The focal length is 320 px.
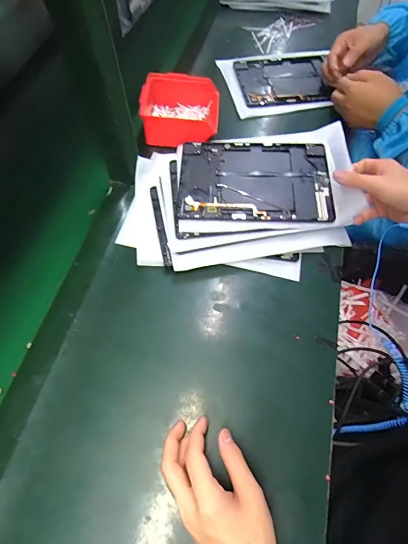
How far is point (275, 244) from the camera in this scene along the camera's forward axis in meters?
0.486

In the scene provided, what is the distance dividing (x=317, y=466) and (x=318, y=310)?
0.192 meters

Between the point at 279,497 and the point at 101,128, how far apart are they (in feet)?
1.676

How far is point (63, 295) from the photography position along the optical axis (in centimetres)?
46.1

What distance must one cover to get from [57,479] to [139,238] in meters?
0.322

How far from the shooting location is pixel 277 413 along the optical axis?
392 mm

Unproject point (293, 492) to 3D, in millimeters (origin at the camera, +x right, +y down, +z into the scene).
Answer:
(97, 240, 354)

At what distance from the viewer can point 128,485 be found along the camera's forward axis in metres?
0.361

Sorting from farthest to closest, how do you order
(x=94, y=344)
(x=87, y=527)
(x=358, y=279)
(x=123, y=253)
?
(x=358, y=279)
(x=123, y=253)
(x=94, y=344)
(x=87, y=527)

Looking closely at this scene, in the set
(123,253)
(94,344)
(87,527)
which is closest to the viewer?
(87,527)

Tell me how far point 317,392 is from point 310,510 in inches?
4.78

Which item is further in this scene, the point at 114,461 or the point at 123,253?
the point at 123,253

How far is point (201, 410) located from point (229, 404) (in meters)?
0.034

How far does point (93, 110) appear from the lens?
0.433m

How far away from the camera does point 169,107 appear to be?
640mm

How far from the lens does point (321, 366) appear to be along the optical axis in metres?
0.416

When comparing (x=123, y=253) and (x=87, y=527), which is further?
(x=123, y=253)

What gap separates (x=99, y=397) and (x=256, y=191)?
1.210ft

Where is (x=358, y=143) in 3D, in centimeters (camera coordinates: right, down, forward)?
(34.3, -28.4, 71.9)

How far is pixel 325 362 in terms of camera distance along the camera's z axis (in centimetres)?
41.9

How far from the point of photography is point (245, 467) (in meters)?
0.322

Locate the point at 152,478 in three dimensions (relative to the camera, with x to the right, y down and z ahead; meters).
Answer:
(-0.058, 0.231, 0.363)
